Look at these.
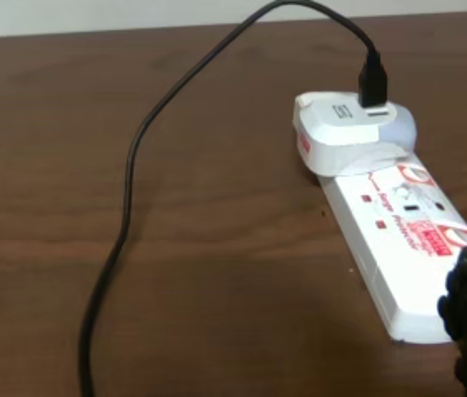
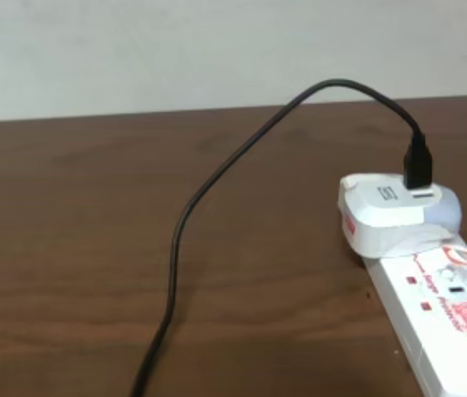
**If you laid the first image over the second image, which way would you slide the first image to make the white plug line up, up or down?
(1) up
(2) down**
(2)

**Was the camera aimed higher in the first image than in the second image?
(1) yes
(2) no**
(2)

